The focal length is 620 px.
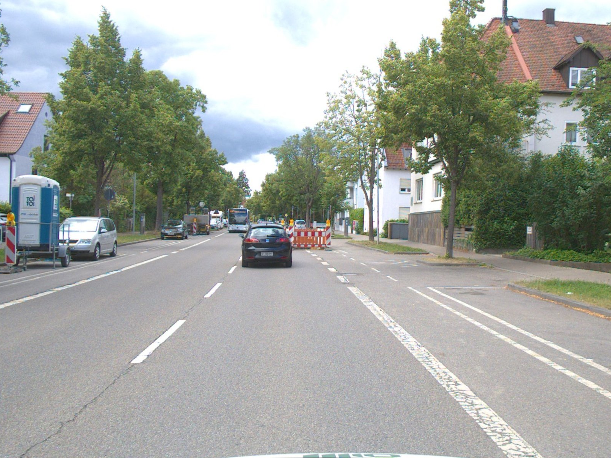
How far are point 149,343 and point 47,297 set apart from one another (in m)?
5.62

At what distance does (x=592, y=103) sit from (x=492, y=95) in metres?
5.05

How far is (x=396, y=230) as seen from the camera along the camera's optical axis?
53.9m

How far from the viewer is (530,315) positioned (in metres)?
10.6

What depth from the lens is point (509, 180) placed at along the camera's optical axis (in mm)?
25448

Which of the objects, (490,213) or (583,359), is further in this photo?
(490,213)

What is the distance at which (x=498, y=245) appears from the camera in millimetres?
30596

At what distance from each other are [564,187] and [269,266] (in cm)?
1160

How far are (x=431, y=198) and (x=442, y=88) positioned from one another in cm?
1814

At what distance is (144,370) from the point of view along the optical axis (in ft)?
21.0

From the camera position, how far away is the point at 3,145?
54.7 m

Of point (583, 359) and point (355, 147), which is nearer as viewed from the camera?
point (583, 359)

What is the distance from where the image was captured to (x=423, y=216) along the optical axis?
41.4 m

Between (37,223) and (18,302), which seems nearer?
(18,302)

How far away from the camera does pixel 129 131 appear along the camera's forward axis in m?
33.7

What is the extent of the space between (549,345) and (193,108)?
181 feet

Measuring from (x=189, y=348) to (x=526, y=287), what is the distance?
368 inches

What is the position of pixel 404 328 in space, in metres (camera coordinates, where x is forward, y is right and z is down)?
(9.17, 1.48, 1.41)

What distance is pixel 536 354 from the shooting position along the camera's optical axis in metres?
7.38

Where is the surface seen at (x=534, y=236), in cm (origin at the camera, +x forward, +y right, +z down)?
(2634, 989, 33)

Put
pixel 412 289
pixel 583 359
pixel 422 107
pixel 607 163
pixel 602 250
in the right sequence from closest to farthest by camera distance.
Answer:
1. pixel 583 359
2. pixel 412 289
3. pixel 607 163
4. pixel 422 107
5. pixel 602 250

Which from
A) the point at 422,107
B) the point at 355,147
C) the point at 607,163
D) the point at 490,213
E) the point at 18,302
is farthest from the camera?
the point at 355,147

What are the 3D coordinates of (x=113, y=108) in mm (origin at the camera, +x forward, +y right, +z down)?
(32578, -10092, -6050)
